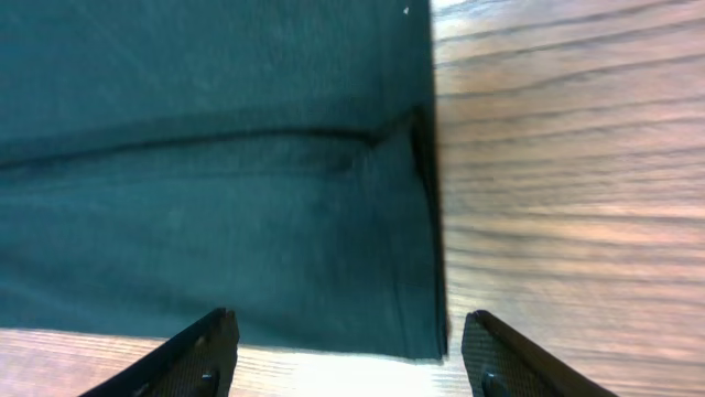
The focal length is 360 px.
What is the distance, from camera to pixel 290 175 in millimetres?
157

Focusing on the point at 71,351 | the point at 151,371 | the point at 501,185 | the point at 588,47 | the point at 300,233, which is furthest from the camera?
the point at 71,351

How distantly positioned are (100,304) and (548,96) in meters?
0.265

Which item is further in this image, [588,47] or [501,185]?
[501,185]

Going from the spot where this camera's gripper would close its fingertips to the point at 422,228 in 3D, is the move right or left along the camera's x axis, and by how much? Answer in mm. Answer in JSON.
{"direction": "right", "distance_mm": 32}

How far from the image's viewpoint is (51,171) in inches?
7.30

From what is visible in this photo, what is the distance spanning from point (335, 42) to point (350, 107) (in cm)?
2.4

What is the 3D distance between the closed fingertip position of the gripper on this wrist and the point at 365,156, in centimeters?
7.2

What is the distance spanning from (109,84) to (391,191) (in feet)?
0.443

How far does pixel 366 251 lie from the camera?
0.537 ft

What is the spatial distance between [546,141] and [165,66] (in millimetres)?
156

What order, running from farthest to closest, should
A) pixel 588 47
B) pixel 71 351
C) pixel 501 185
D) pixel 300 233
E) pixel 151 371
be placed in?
1. pixel 71 351
2. pixel 300 233
3. pixel 501 185
4. pixel 588 47
5. pixel 151 371

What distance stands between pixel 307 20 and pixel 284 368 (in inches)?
7.22

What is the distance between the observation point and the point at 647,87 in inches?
4.67

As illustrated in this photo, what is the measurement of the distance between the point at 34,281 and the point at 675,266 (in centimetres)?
33.9

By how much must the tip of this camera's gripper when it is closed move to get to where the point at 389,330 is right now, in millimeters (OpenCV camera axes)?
(20, 32, 85)

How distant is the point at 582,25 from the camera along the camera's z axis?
0.116m

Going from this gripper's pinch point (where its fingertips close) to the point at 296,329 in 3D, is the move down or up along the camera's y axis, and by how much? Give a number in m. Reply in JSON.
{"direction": "down", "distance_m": 0.036}

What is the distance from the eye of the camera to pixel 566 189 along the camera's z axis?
13.6 centimetres

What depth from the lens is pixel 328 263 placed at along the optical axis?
6.71 inches

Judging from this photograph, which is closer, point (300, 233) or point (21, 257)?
point (300, 233)

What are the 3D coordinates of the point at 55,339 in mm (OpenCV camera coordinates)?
(-204, 98, 246)

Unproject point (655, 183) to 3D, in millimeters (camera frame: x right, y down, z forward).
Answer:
(112, -5, 129)

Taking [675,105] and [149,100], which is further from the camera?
[149,100]

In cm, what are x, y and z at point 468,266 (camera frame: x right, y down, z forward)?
(5.3, 3.1, 15.8)

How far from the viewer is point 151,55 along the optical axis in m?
0.150

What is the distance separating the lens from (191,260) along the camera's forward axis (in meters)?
0.189
